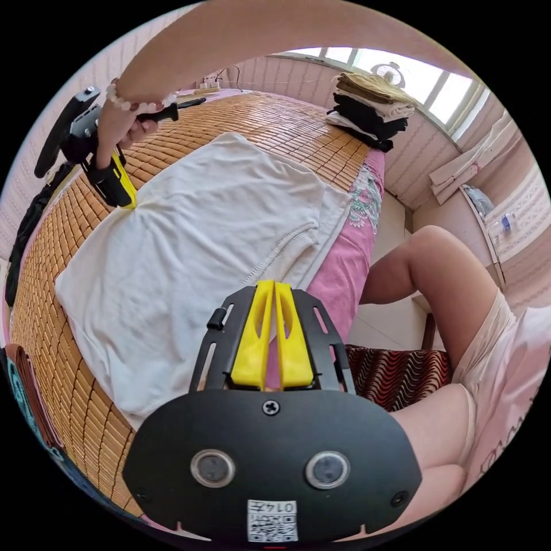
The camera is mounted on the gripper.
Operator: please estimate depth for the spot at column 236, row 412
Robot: 0.043 m from the camera.
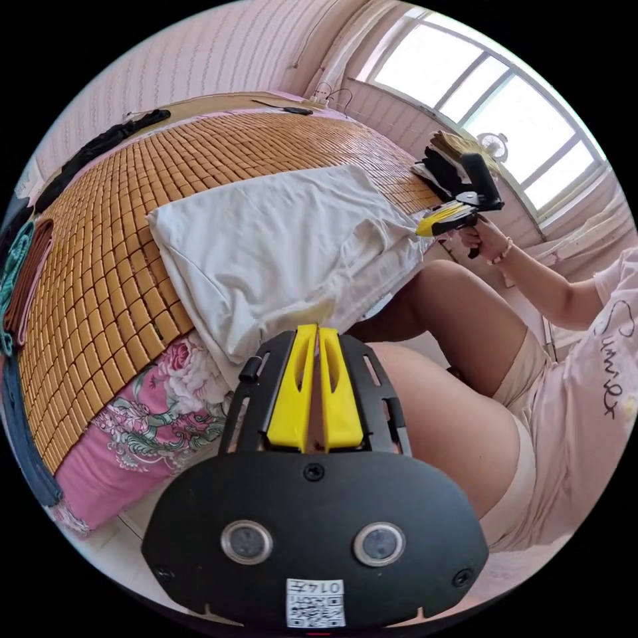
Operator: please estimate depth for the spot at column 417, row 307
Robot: 0.455 m from the camera.
